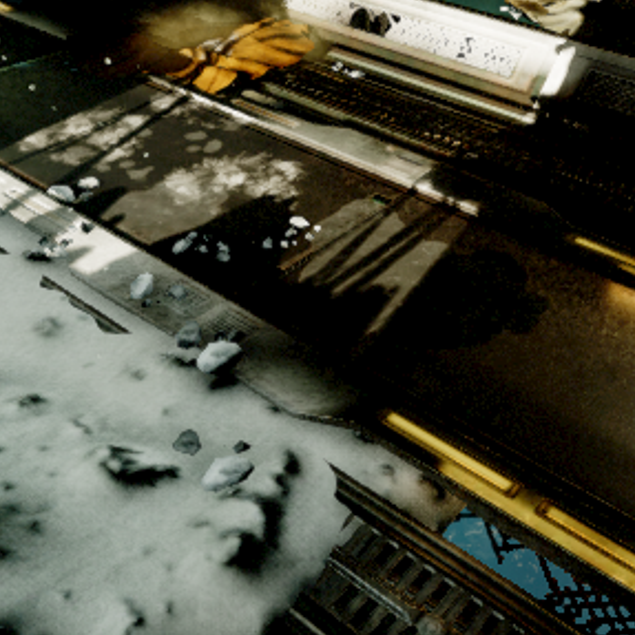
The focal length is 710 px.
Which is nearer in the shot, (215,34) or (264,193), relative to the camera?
(264,193)

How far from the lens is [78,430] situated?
2.88 meters

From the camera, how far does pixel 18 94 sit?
18.9ft

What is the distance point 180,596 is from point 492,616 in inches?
39.9

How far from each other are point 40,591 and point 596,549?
1.79 metres

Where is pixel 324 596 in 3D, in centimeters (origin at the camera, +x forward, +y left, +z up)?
(246, -4, -95)

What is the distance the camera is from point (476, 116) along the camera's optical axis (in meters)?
5.25

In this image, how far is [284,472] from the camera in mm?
2758

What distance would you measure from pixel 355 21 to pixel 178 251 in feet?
20.0

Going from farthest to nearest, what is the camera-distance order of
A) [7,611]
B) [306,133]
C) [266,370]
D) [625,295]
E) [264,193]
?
1. [306,133]
2. [264,193]
3. [625,295]
4. [266,370]
5. [7,611]

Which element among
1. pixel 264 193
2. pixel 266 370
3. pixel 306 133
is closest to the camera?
pixel 266 370

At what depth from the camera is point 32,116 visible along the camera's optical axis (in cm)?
546

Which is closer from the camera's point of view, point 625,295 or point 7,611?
point 7,611

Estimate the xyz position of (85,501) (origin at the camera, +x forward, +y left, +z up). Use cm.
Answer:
(255, 75, -61)

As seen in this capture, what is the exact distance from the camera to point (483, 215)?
13.6 ft

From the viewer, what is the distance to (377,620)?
235 cm

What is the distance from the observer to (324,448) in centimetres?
291

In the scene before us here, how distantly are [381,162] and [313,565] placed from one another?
114 inches

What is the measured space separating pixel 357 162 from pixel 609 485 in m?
2.80

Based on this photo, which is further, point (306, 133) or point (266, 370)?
point (306, 133)

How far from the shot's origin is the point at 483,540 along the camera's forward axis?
534cm

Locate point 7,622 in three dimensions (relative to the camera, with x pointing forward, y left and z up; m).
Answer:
(2.15, 0.82, -0.84)

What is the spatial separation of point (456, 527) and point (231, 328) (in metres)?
2.74
